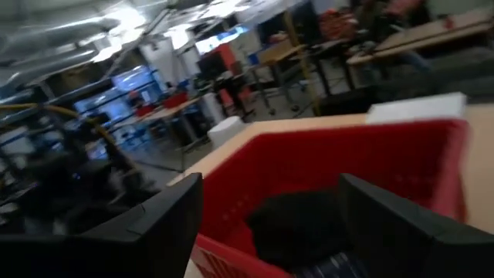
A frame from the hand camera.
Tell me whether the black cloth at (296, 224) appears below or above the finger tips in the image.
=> below
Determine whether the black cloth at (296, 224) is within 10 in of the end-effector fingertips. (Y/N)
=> N
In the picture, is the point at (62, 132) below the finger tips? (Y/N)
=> N
